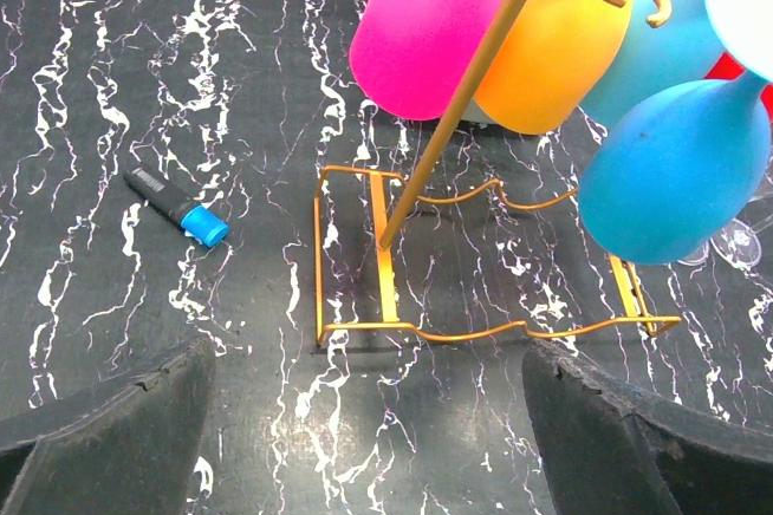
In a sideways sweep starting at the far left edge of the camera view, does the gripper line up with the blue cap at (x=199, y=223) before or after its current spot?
before
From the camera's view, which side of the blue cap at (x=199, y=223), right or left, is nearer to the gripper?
right
